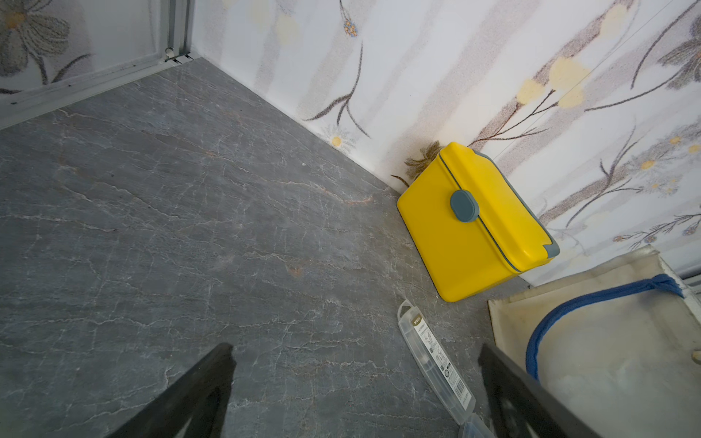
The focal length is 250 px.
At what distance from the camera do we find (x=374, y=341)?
0.292 meters

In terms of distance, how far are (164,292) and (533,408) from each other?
0.253 m

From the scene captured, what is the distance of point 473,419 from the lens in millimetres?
287

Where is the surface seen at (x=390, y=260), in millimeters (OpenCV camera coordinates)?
(53, 65, 384)

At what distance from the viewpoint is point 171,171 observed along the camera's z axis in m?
0.267

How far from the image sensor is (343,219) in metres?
0.377

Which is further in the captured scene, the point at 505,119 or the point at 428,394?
the point at 505,119

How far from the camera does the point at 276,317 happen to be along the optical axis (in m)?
0.245

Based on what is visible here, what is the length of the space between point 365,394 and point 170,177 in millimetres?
297

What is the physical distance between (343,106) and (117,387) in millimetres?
447

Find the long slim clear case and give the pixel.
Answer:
[435, 363]

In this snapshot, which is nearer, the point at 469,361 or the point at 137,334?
the point at 137,334

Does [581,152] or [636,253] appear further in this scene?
[581,152]

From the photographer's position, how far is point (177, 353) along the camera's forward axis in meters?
0.190

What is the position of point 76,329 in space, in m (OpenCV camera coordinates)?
(-0.193, 0.073, 0.168)

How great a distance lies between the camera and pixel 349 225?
37.8cm

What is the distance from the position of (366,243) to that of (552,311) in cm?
26.8

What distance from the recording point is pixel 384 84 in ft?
1.431
